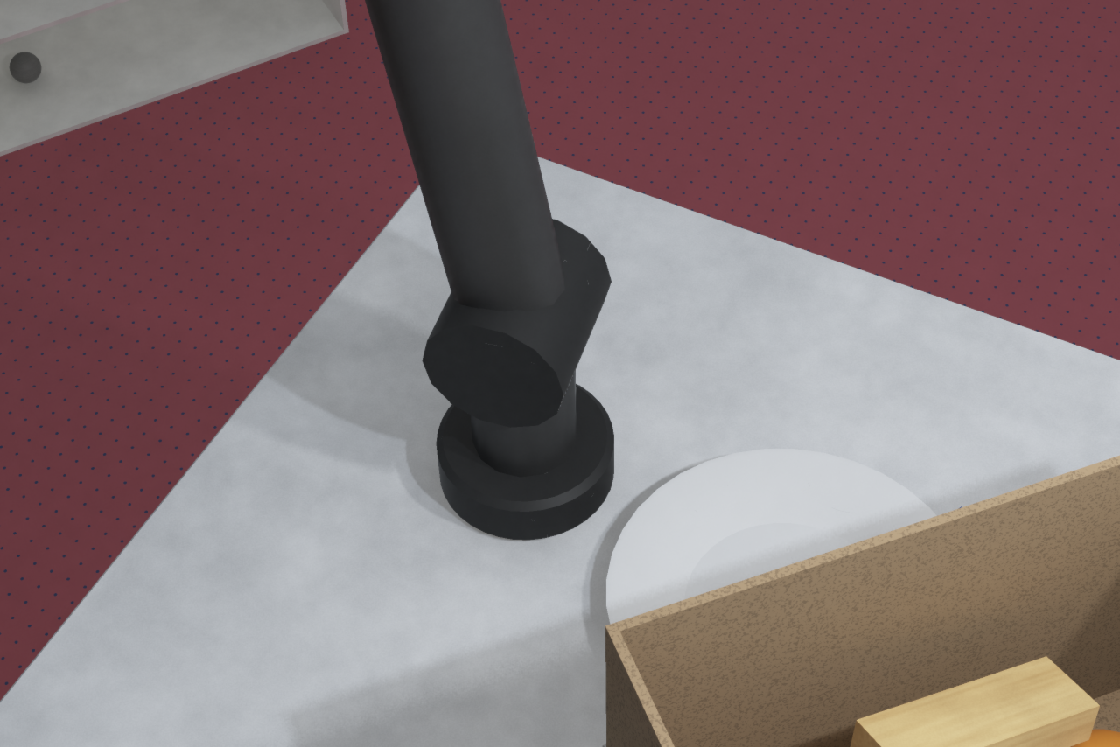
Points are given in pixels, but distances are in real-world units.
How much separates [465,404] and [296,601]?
0.15 m

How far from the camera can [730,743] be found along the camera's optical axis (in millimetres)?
934

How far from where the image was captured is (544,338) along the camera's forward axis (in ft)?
3.31

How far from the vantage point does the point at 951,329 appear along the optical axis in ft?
4.01

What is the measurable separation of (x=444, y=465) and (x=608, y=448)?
9.4 cm

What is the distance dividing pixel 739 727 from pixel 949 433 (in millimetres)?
313

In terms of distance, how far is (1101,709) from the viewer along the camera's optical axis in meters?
1.04

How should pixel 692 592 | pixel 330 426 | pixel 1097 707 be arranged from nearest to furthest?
pixel 1097 707 < pixel 692 592 < pixel 330 426

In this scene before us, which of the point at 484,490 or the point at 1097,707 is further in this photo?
the point at 484,490

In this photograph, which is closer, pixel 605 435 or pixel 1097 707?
pixel 1097 707

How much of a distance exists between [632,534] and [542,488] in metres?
0.06

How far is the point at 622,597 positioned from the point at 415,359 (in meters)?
0.23

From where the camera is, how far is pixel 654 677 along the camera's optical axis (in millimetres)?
863

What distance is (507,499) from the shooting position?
3.613 feet

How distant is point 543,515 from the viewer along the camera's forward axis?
1.10m

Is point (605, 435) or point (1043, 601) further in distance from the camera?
point (605, 435)

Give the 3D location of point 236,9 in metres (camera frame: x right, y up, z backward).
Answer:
(-0.463, 0.522, -2.834)

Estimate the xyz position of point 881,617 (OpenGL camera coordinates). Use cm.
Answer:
(14.6, -11.0, -89.7)

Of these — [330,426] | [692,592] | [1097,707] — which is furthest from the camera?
[330,426]

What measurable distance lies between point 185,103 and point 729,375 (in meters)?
1.68

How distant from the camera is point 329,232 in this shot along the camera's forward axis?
2.55 m

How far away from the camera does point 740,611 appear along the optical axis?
0.85 m

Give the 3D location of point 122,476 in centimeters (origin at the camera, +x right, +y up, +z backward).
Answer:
(-50.8, -11.9, -229.8)
